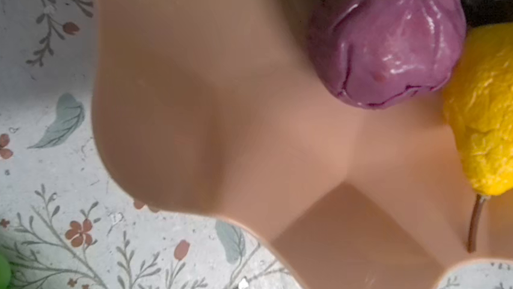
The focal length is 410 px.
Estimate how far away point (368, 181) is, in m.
0.174
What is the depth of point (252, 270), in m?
0.200
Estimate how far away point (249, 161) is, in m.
0.154
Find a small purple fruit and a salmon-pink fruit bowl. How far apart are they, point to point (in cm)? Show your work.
Small purple fruit: at (389, 26), depth ≈ 13.5 cm
Salmon-pink fruit bowl: at (224, 136), depth ≈ 15.2 cm
Offset in the image plane ≈ 6.6 cm
Depth offset = 15.2 − 13.5 = 1.7 cm
Total distance = √(offset in the image plane² + depth offset²) = √(6.6² + 1.7²) = 6.8 cm
